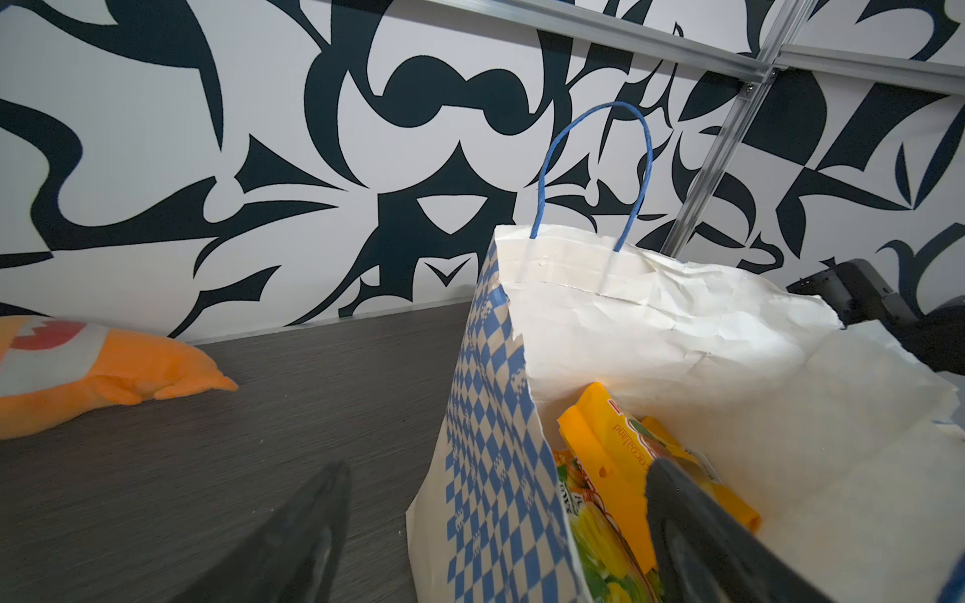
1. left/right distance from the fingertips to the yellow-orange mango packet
right 4.3 inches
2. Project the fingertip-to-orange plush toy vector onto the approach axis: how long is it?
7.5 inches
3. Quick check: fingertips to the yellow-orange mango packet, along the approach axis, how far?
5.5 inches
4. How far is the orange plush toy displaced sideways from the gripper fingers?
left 14.7 inches
